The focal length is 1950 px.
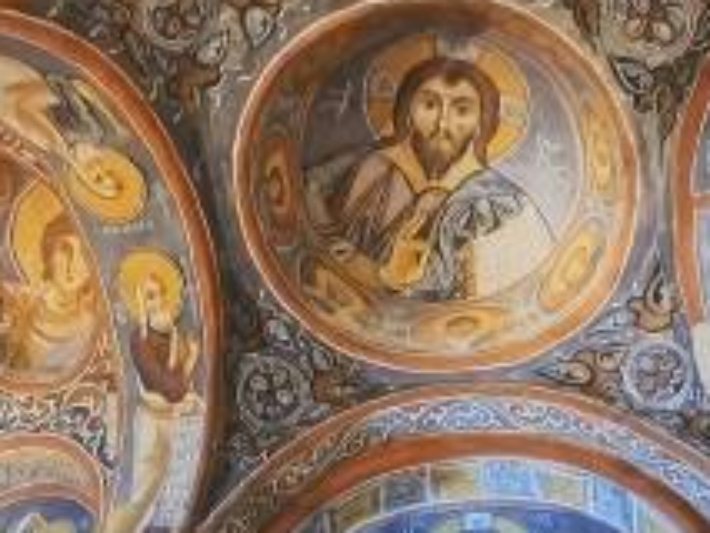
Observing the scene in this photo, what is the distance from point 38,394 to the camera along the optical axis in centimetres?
1019

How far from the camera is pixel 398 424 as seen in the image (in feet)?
32.5

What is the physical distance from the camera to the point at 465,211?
32.5 ft

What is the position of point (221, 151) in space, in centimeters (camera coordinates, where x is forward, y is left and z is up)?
(932, 63, 54)

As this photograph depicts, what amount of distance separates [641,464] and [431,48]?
7.53 feet

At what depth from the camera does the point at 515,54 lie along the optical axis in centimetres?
953

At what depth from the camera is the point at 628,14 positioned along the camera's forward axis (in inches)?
357

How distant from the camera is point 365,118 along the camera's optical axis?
32.1ft

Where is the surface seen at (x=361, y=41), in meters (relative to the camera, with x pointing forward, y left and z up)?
(9.46, -0.04, 1.08)

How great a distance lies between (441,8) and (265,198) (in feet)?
4.16

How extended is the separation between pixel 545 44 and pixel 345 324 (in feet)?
5.57

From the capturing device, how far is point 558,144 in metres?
9.71

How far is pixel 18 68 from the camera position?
356 inches

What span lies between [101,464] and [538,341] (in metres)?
2.28

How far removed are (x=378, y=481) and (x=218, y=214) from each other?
5.51 feet

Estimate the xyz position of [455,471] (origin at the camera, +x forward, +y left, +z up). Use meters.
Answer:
(10.06, -0.52, -1.06)

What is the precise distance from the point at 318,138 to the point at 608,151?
4.76ft

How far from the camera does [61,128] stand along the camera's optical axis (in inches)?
366
